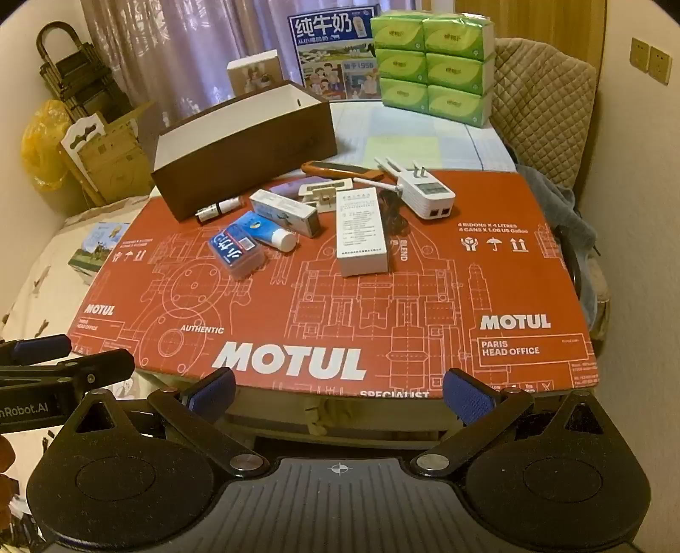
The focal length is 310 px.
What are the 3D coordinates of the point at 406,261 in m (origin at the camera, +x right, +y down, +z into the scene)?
(0.085, -0.041, 0.400)

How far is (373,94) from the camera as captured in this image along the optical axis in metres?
0.725

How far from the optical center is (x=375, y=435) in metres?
0.712

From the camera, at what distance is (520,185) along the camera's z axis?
467 millimetres

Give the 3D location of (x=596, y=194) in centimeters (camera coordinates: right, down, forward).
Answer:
(84.6, -32.8, 75.8)

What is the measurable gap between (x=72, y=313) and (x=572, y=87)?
175.8 cm

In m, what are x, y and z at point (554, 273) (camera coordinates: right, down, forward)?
(0.282, -0.027, 0.349)

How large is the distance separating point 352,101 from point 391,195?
48.0 centimetres

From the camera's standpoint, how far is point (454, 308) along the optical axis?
348mm

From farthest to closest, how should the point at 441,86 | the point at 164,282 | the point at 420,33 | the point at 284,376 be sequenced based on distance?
the point at 441,86 > the point at 420,33 > the point at 164,282 > the point at 284,376

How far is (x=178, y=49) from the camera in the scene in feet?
4.082

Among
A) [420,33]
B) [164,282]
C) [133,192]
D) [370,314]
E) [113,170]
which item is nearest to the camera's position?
[370,314]

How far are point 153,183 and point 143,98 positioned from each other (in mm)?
911

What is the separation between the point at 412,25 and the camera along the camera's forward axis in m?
0.479

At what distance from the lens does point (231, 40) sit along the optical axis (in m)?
1.249

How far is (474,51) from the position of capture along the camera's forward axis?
0.453 metres

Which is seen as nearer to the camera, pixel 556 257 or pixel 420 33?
pixel 556 257

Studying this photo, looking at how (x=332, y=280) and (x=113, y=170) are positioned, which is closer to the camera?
(x=332, y=280)

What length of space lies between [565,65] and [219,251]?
998 mm

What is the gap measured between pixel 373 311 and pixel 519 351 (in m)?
0.172

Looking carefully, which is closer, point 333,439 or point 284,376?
point 284,376

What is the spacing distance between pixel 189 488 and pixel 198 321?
1.245 ft

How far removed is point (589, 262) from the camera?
706 mm
